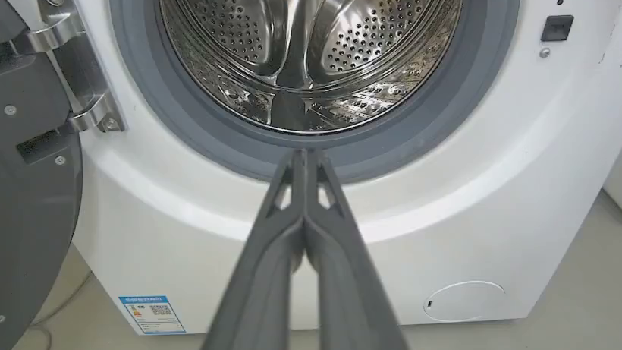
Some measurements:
Query: What is the distance between the camera and the spot at pixel (311, 132)? [inches] Return JSON.
Result: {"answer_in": 18.1}
Query: Estimate the camera's range to the spot at pixel (588, 60). [inches] Return JSON.
Result: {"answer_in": 12.1}
Query: When you look at this picture and think about how far things are from the camera, which would you say is nearer, the spot at pixel (513, 319) or the spot at pixel (564, 129)? Return JSON.
Result: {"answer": "spot at pixel (564, 129)"}
Query: Check which of the spot at pixel (292, 132) and the spot at pixel (564, 19) is farther from the camera. Return JSON.
Result: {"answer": "spot at pixel (292, 132)"}
